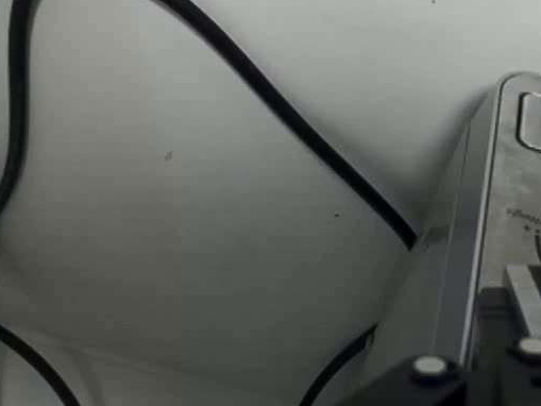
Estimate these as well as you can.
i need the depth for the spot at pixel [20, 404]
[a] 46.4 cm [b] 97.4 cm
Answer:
a
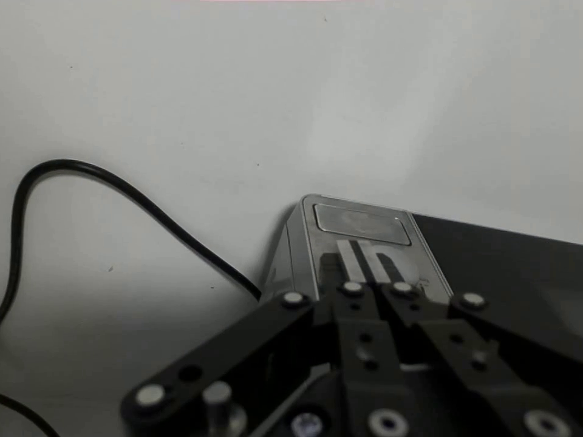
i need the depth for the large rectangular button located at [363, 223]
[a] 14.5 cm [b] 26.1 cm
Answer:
b
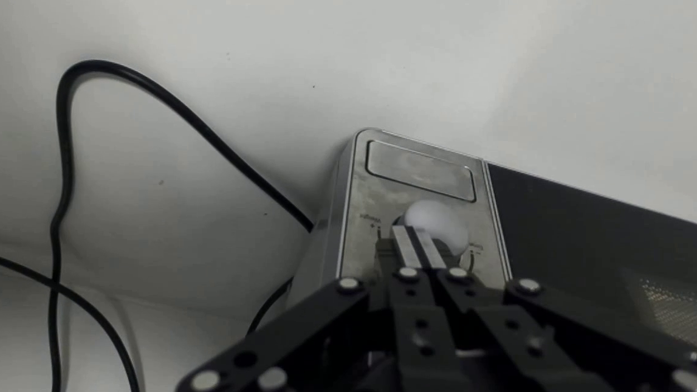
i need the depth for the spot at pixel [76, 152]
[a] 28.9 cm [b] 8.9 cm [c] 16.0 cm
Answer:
a
